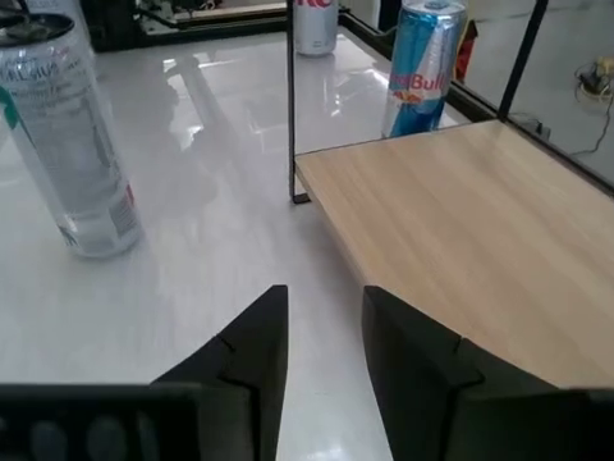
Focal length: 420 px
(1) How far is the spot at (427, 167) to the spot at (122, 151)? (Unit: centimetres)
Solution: Around 30.6 cm
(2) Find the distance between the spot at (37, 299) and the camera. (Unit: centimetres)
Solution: Around 27.7 cm
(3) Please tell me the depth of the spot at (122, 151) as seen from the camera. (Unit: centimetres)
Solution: Around 42.4 cm
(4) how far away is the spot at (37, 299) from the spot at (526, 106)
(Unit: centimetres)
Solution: Around 307.4 cm
